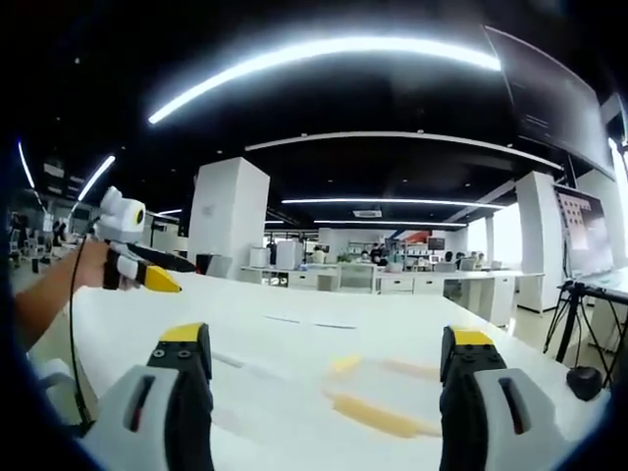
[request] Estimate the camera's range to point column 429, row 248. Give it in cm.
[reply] 504.5cm
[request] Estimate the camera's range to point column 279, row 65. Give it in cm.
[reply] 157.5cm
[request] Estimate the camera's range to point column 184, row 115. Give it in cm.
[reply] 205.4cm
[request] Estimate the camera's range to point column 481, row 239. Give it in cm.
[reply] 504.5cm
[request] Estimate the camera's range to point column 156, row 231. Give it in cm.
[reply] 547.7cm
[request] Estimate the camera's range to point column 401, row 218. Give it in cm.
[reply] 557.4cm
